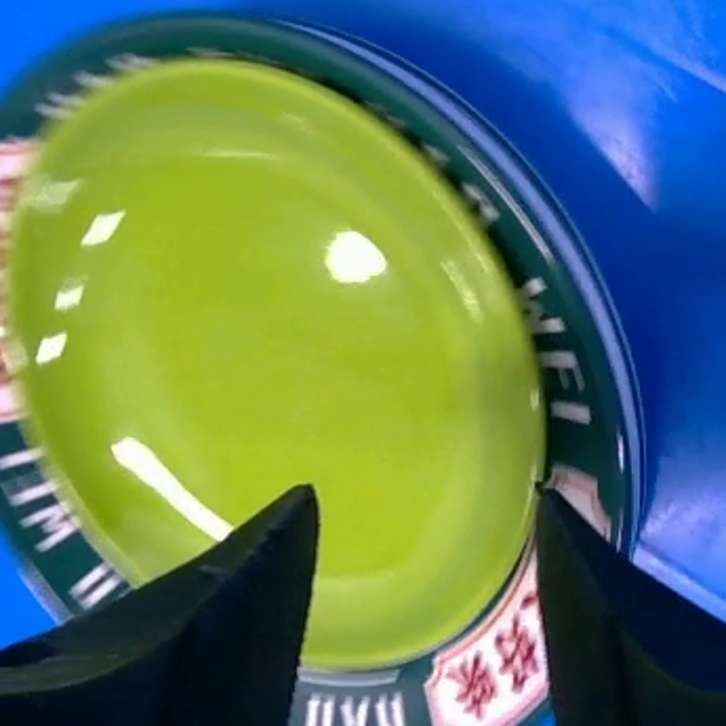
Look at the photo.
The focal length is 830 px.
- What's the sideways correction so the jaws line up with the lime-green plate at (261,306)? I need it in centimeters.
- Lining my fingers up with the lime-green plate at (261,306) takes a sideways move of 4.0 centimetres left.
